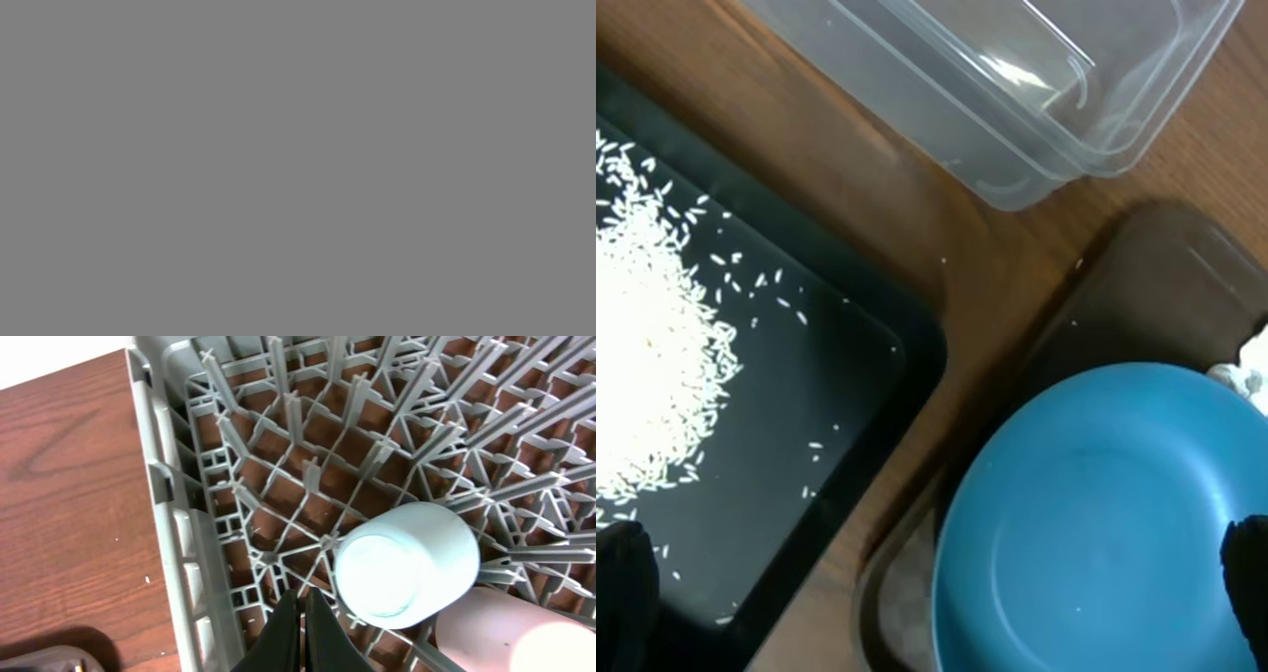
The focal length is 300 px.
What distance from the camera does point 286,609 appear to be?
0.076 m

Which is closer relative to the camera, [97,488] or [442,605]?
[442,605]

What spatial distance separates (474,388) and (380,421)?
0.332 ft

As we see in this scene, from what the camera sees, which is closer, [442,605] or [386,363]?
[442,605]

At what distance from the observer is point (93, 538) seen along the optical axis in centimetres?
30.2

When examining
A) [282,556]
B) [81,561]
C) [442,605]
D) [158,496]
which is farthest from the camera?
[81,561]

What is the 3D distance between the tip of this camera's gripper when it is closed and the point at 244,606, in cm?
18.5

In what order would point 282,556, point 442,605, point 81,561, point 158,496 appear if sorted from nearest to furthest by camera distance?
point 442,605 → point 158,496 → point 282,556 → point 81,561

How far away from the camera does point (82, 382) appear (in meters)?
0.331

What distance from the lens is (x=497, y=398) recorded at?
284mm

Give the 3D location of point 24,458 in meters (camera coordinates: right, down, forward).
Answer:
(-0.290, -0.047, 0.320)

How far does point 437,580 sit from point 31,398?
0.434 m

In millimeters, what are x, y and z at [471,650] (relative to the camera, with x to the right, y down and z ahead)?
(117, 99, 200)

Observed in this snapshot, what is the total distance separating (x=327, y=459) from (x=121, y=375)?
24.9 centimetres

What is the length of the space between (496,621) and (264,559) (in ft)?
0.573

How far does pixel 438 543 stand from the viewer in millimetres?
166

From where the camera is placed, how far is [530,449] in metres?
0.290

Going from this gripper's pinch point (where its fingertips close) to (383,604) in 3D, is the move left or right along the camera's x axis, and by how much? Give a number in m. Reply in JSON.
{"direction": "right", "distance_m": 0.047}

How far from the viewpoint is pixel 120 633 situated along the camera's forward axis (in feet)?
0.933

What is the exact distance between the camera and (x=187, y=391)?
0.999 ft

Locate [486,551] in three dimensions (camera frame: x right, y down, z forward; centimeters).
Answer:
(17.3, 4.5, 27.2)

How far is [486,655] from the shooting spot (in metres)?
0.186

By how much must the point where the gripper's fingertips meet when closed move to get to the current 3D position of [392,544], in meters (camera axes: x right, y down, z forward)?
(0.051, -0.013, 0.063)

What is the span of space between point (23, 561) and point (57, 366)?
0.210 meters

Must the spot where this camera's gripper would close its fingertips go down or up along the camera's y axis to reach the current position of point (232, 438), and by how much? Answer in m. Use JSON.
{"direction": "up", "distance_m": 0.087}

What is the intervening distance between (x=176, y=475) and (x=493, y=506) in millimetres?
275
